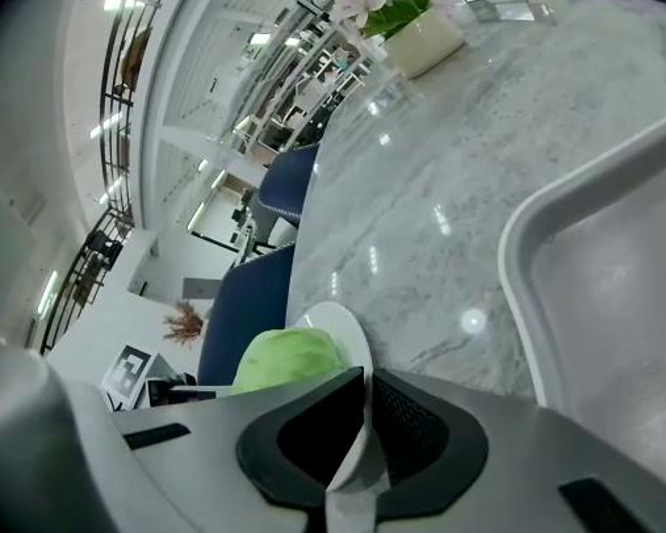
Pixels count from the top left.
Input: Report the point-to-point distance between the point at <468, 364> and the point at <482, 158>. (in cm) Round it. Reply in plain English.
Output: Measured point to point, the point at <468, 364> and the point at <482, 158> are 13 centimetres apart.
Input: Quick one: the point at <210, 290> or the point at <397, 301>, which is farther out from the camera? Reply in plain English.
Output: Of the point at <397, 301> and the point at <210, 290>, the camera is farther from the point at <210, 290>.
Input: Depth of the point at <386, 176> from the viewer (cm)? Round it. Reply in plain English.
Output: From the viewpoint of this photo, the point at <386, 176> is 19 centimetres away.
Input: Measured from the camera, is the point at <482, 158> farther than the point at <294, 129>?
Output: Nope.
